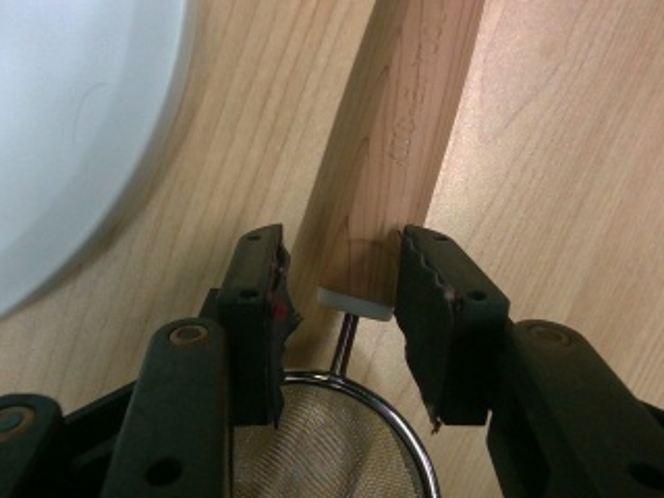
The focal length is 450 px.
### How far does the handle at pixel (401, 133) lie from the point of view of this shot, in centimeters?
11.4 cm.

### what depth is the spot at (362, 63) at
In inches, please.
5.0 in.

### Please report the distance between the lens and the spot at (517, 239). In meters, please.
0.140 m.

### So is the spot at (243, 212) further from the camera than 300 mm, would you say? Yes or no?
No.

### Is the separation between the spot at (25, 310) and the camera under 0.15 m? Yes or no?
Yes.

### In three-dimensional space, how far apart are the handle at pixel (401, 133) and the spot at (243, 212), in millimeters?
48 mm.

